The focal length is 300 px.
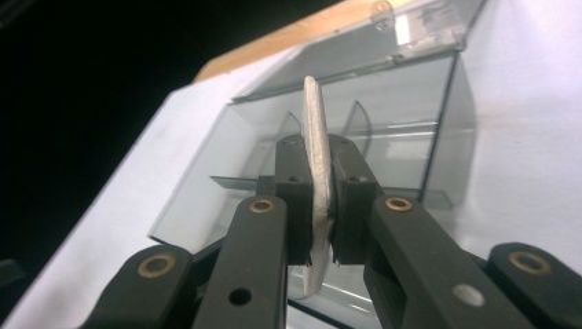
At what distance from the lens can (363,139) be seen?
7.40 inches

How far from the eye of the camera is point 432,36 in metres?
0.22

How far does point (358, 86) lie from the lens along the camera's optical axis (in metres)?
0.18

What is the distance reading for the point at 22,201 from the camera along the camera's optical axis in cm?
83.9

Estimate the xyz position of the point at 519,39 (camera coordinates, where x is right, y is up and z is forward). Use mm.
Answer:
(131, 72, 170)

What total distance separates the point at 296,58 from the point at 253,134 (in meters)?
0.11

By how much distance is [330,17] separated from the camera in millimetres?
387

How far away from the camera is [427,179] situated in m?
0.10

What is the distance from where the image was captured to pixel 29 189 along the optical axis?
0.84 meters

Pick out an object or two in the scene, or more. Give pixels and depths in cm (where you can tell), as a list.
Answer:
- lid (385, 40): 25.1 cm
- clear box (414, 102)

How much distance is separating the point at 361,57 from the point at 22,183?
3.306 feet

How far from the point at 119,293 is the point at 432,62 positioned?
0.15m

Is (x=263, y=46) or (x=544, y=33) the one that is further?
(x=263, y=46)

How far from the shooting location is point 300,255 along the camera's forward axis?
8.4cm

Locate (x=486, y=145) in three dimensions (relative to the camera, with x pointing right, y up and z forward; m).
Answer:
(0.096, 0.010, 0.146)

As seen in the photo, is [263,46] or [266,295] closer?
[266,295]

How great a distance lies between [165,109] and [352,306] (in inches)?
20.09

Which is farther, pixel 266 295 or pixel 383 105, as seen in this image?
pixel 383 105
